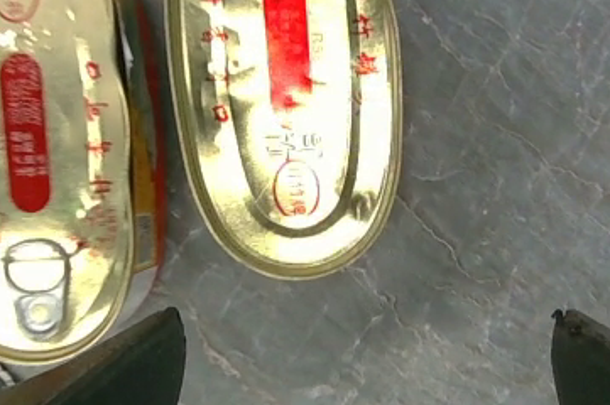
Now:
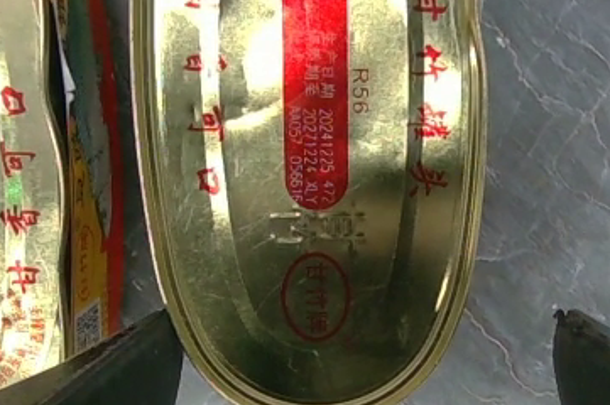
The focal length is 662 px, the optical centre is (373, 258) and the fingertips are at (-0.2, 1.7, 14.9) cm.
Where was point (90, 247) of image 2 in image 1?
[144, 172]
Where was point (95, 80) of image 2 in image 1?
[142, 63]
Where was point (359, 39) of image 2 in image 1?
[314, 14]
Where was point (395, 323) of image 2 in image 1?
[351, 204]
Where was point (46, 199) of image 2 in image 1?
[116, 134]
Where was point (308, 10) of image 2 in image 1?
out of view
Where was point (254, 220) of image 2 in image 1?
[252, 138]
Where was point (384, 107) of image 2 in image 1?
[334, 57]
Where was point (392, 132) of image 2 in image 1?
[341, 74]
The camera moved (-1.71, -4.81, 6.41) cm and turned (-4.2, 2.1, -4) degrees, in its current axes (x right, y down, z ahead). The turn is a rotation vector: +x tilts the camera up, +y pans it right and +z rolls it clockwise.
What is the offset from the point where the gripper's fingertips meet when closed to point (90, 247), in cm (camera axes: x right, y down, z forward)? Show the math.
In image 1: (144, 172)
Lens distortion: small
Without the rotation = (144, 172) rotated by (4.2, -2.1, 4) degrees = (122, 103)
Parallax in y = 103 - 247 = -144 px
Pixels from centre = 103 - 258 = -155 px
Depth = (focal length * move down - pixels from centre * move ahead) / parallax = (662 * (-4.81) - (-155) * 6.41) / (-144) = (-3184.22 - (-993.55)) / (-144) = -2190.67 / (-144) = 15.2 cm
Right of the camera = (x - centre x) * depth / focal length = (90 - 373) * 15.2 / 662 = -6.5 cm
Down from the camera = (y - centre y) * depth / focal length = (247 - 258) * 15.2 / 662 = -0.3 cm
From the fingertips = (right, down, depth) - fingertips = (-6.5, -0.3, 15.2) - (-0.2, 1.7, 14.9) = (-6.3, -2.0, 0.3) cm
Between the fingers? no
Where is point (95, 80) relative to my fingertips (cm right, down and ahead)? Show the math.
In image 1: (142, 63)
Lens distortion: small
Without the rotation = (142, 63) rotated by (4.2, -2.1, 4) degrees = (125, -11)
Parallax in y = -11 - 80 = -91 px
Pixels from centre = -11 - 258 = -269 px
Depth = (focal length * move down - pixels from centre * move ahead) / parallax = (662 * (-4.81) - (-269) * 6.41) / (-91) = (-3184.22 - (-1724.29)) / (-91) = -1459.93 / (-91) = 16.0 cm
Right of the camera = (x - centre x) * depth / focal length = (95 - 373) * 16.0 / 662 = -6.7 cm
Down from the camera = (y - centre y) * depth / focal length = (80 - 258) * 16.0 / 662 = -4.3 cm
From the fingertips = (right, down, depth) - fingertips = (-6.7, -4.3, 16.0) - (-0.2, 1.7, 14.9) = (-6.5, -6.0, 1.1) cm
Between the fingers? no
